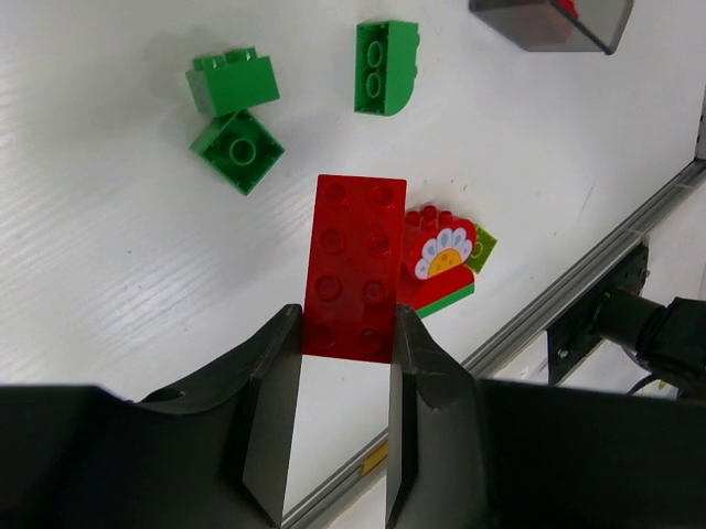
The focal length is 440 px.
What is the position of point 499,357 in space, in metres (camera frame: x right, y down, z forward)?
(0.152, 0.093, 0.449)

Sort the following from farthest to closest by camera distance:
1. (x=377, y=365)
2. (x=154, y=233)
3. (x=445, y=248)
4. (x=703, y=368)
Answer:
1. (x=703, y=368)
2. (x=377, y=365)
3. (x=445, y=248)
4. (x=154, y=233)

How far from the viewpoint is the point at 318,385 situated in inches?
12.78

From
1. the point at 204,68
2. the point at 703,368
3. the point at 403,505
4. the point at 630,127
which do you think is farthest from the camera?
the point at 630,127

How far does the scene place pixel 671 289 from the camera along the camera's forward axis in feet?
2.15

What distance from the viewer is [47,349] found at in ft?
0.70

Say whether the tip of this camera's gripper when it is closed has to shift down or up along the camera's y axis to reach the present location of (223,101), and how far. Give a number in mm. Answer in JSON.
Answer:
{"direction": "up", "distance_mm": 90}

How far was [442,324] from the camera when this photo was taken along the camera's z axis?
0.38 meters

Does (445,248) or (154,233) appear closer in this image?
(154,233)

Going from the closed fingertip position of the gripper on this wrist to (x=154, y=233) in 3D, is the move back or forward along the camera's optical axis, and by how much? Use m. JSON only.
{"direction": "forward", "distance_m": 0.073}

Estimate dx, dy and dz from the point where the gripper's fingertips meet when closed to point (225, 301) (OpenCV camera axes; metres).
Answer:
(-0.070, 0.003, 0.108)

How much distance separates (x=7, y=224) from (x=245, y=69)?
0.12 m

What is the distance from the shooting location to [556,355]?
506 mm

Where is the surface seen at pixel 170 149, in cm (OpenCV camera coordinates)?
(-9.0, -5.9, 21.2)

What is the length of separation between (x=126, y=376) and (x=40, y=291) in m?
0.07

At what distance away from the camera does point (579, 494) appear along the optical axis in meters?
0.03

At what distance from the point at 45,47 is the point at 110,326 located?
0.430 ft

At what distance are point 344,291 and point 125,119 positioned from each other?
137 mm

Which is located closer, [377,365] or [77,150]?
[77,150]

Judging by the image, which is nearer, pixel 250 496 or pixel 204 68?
pixel 250 496

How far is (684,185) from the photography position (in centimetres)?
57.3

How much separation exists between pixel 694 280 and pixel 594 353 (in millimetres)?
277

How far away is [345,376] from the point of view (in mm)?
338

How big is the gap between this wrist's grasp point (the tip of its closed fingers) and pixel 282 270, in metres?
0.13

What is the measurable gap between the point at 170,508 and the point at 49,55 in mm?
196

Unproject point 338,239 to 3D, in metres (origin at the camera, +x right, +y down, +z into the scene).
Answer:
(-0.005, -0.010, 0.149)

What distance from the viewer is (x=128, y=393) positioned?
0.24m
